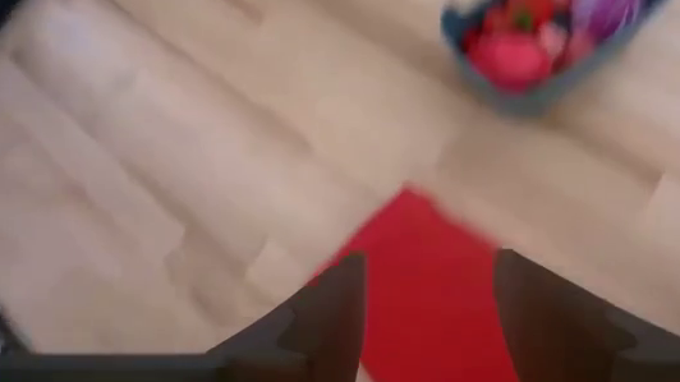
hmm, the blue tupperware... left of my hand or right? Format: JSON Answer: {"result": "right"}
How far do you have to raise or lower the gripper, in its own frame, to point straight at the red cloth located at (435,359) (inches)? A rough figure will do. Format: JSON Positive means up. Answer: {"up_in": -7}
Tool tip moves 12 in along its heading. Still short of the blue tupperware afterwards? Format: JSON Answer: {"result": false}
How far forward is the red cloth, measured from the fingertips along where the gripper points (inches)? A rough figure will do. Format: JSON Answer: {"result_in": 6}
